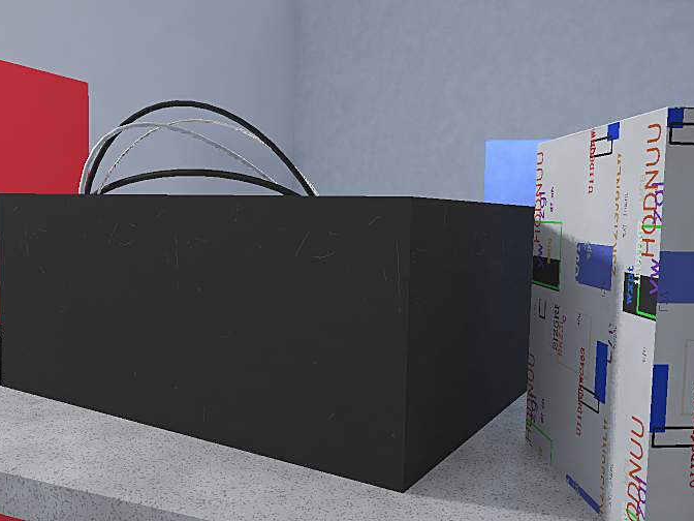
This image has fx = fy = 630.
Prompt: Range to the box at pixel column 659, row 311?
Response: 0.286 m

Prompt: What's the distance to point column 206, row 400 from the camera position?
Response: 0.441 m

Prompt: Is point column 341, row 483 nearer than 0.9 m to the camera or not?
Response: yep

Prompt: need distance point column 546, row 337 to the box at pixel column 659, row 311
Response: 0.130 m

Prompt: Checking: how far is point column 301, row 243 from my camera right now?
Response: 0.391 m

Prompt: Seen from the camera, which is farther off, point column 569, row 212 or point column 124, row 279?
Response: point column 124, row 279

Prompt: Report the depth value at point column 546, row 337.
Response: 0.413 m

